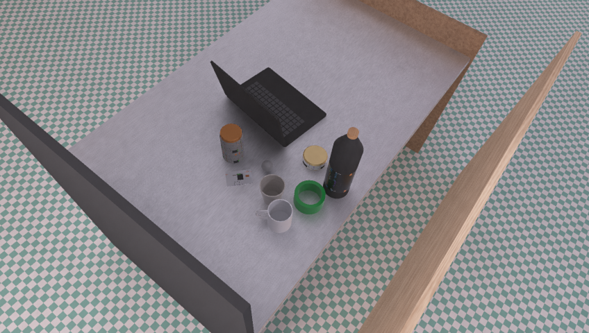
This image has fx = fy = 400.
* **viewer distance to the spot at pixel (442, 16):** 1.67m
* **the cup at (271, 188) camera distance:** 1.30m
* **the bottle at (343, 164) depth from viewpoint:** 1.13m
* **the laptop at (276, 99) depth from viewpoint:** 1.51m
